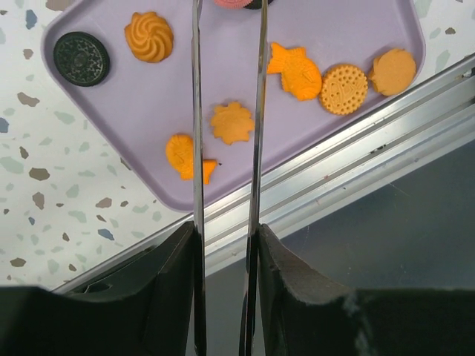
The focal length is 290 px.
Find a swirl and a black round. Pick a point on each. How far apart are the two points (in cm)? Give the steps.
Swirl: at (148, 36), depth ≈ 24.9 cm
Black round: at (81, 58), depth ≈ 25.3 cm
Offset in the image plane ≈ 6.4 cm
Depth offset = 25.3 − 24.9 = 0.4 cm
Distance = √(offset in the image plane² + depth offset²) = √(6.4² + 0.4²) = 6.4 cm
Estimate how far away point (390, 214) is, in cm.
35.7
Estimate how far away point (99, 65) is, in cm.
25.6
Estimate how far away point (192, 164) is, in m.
0.30
